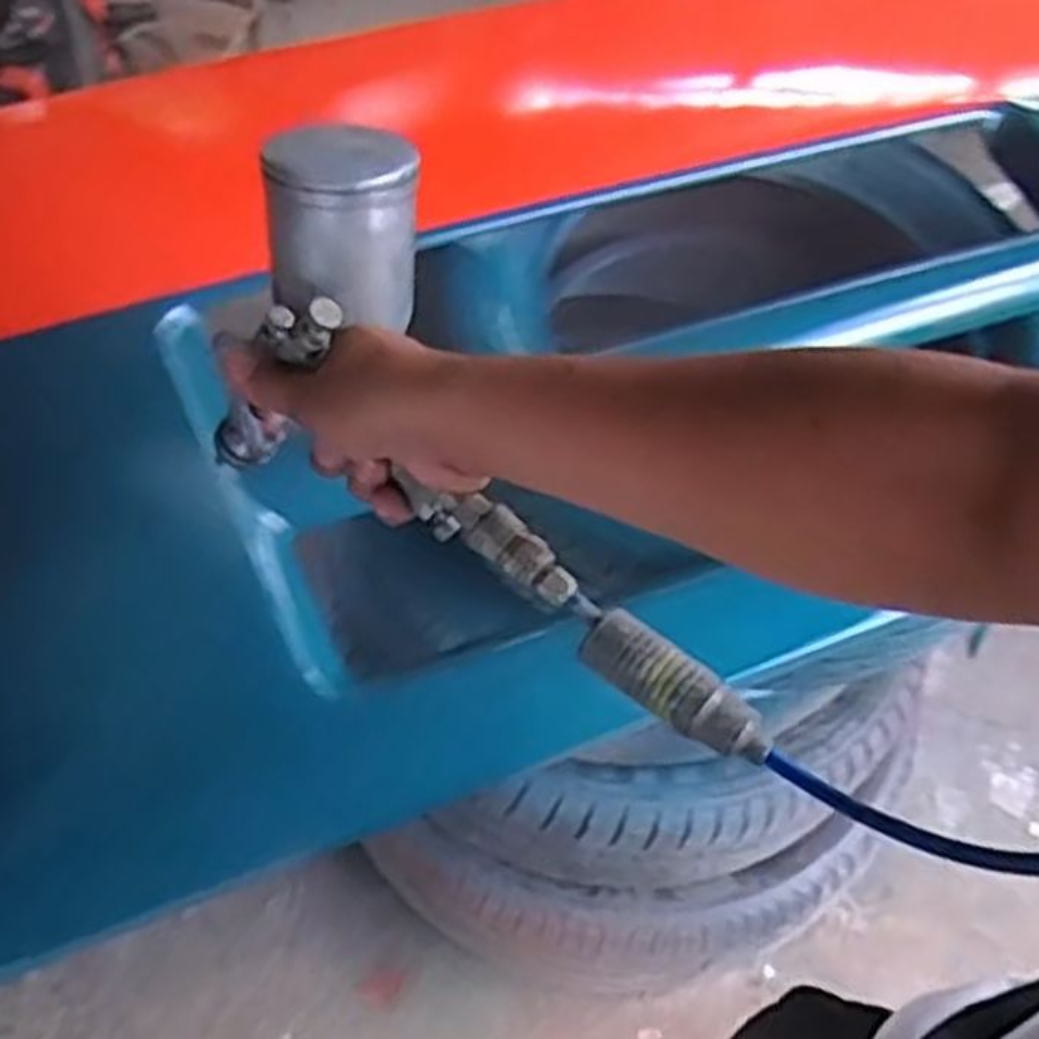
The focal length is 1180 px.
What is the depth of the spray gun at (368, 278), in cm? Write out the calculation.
Opposite edges: (335, 123), (717, 753)
Actual span ≈ 35.9 cm
Span in the image = √((717 - 335)² + (753 - 123)²) = 737 px
Distance from the camera = focal length · actual span / span in the image = 1180 · 35.9 / 737 = 57.5 cm
